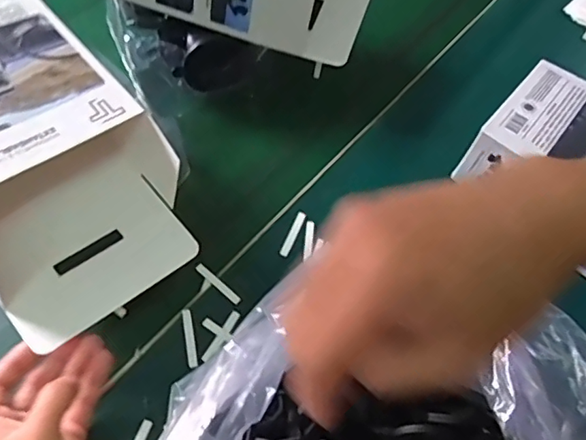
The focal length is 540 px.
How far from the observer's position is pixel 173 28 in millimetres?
530

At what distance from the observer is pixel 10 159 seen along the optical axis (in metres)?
0.335

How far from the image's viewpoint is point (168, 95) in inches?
21.14

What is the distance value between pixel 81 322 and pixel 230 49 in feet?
1.010

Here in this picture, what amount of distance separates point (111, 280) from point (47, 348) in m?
0.061

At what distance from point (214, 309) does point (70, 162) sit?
153 mm

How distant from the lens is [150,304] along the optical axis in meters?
0.430

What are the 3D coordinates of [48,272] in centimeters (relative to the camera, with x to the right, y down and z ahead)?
(-16.9, 3.6, 37.2)

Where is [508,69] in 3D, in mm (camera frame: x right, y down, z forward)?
(321, -224, 809)

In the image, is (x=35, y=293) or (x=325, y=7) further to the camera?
(x=325, y=7)

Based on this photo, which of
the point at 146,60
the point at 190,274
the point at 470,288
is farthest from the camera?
the point at 146,60

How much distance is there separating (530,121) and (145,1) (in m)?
0.370

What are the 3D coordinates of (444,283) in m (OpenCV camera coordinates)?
(0.049, 0.020, 0.173)

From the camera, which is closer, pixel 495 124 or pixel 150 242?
pixel 150 242

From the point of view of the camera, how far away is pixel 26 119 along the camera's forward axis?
1.147ft

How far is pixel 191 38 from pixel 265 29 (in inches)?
2.99

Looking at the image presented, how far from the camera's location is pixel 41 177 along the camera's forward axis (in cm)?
37.9

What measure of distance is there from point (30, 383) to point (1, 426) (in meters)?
0.047

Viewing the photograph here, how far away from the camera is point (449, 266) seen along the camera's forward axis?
0.176m

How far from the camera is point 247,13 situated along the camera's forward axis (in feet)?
1.630

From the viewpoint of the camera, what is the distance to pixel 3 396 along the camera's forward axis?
349 millimetres

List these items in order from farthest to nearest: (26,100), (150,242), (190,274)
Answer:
(190,274)
(150,242)
(26,100)

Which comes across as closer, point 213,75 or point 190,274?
point 190,274
